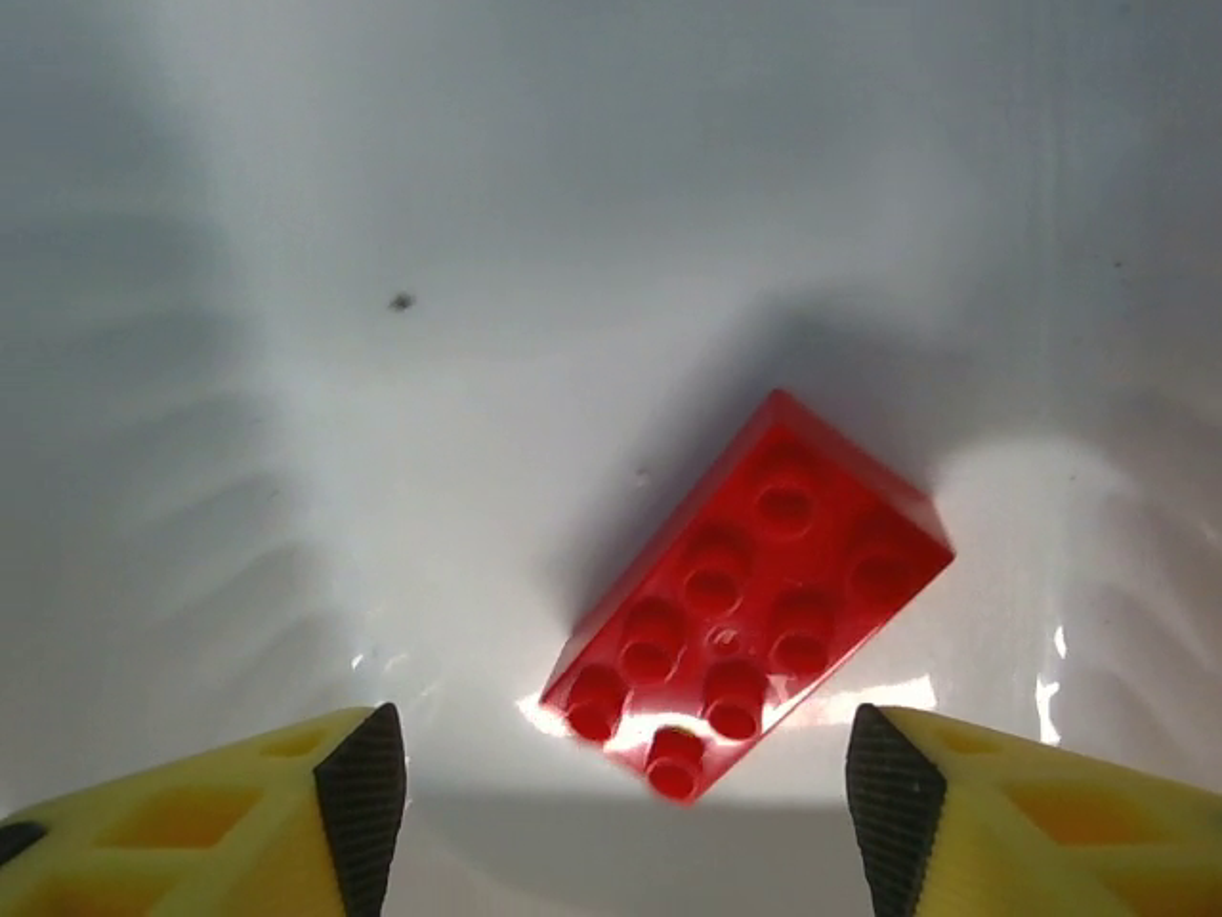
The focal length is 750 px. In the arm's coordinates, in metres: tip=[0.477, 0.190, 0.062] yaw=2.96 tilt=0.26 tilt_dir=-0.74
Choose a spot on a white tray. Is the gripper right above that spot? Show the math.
White tray: at (287, 230)
Where the gripper would land: (658, 640)
Error right in the image ≈ -0.066 m
Error up in the image ≈ 0.061 m
Image right, in the arm's axes = (cos(yaw), sin(yaw)) = (cos(2.96), sin(2.96)) = (-0.984, 0.181)
Image up, in the arm's axes = (-sin(yaw), cos(yaw)) = (-0.181, -0.984)
Move = error right × image right + error up × image up = -0.066 × (-0.984, 0.181) + 0.061 × (-0.181, -0.984) = (0.054, -0.072) m
Target = tip + move = (0.477, 0.190) + (0.054, -0.072) = (0.531, 0.118) m
Length of the move = √(0.054² + (-0.072)²) = 0.090 m
Lined up (within 0.02 m)? 0.090 ≥ 0.02, so no
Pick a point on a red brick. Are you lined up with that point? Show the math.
Red brick: at (749, 593)
Where the gripper would land: (658, 640)
Error right in the image ≈ 0.013 m
Error up in the image ≈ 0.010 m
Image right, in the arm's axes = (cos(yaw), sin(yaw)) = (cos(2.96), sin(2.96)) = (-0.984, 0.181)
Image up, in the arm's axes = (-sin(yaw), cos(yaw)) = (-0.181, -0.984)
Move = error right × image right + error up × image up = 0.013 × (-0.984, 0.181) + 0.010 × (-0.181, -0.984) = (-0.015, -0.007) m
Target = tip + move = (0.477, 0.190) + (-0.015, -0.007) = (0.462, 0.183) m
Length of the move = √((-0.015)² + (-0.007)²) = 0.017 m
Lined up (within 0.02 m)? 0.017 < 0.02, so yes
